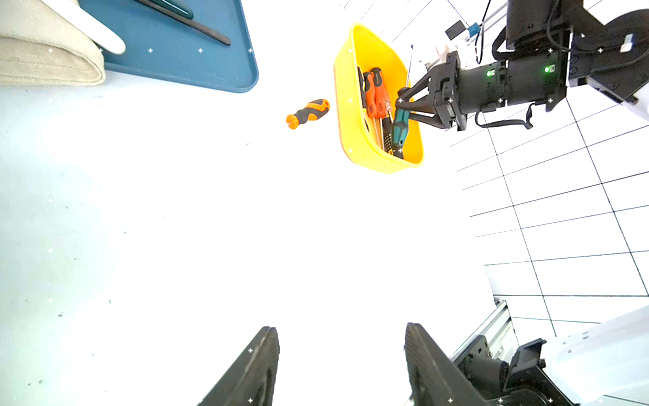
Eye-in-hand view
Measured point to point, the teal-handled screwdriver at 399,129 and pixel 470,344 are 43.1 cm apart.
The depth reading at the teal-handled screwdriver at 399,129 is 38.3 cm.
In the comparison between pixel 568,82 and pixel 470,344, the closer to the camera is pixel 568,82.
